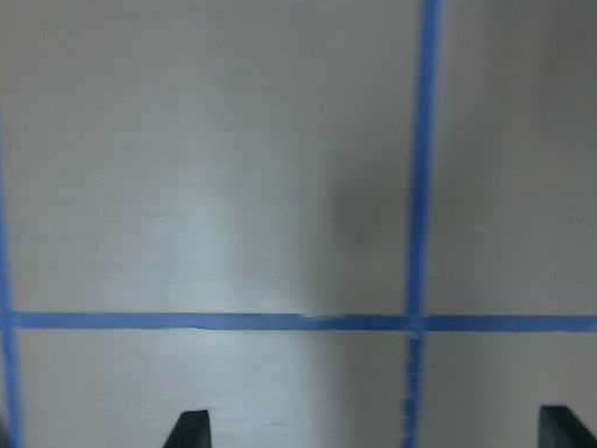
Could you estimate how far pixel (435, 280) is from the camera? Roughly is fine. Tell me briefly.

The camera depth at pixel (435, 280) is 0.30 meters.

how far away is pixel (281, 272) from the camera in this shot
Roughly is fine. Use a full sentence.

Relative to the camera, pixel (281, 272) sits at a depth of 0.31 meters.

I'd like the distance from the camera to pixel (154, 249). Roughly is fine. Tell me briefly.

Along the camera's viewing axis, pixel (154, 249) is 0.31 meters out.

